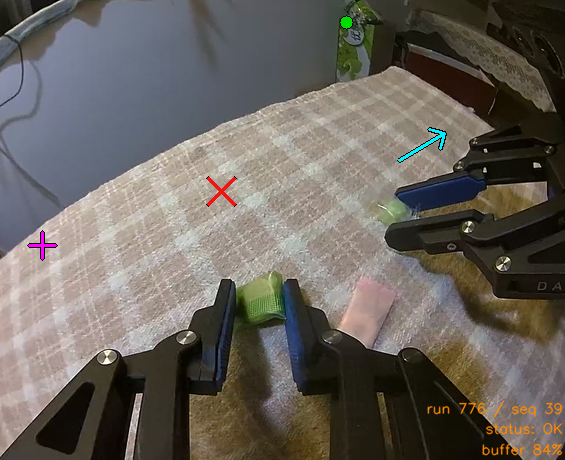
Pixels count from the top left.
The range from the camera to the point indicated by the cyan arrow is 21.5 centimeters.
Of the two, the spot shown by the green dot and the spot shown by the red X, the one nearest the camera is the spot shown by the red X.
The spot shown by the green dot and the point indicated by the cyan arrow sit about 61.5 centimeters from each other.
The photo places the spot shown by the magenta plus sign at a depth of 13.9 centimeters.
